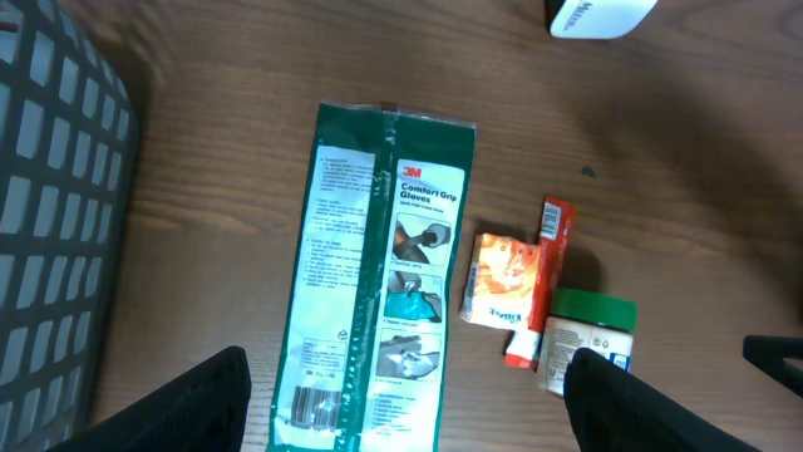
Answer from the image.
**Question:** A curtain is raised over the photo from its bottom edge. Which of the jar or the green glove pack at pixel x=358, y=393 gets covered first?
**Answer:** the green glove pack

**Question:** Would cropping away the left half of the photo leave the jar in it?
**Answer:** yes

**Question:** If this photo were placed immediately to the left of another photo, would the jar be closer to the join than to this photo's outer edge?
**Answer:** yes

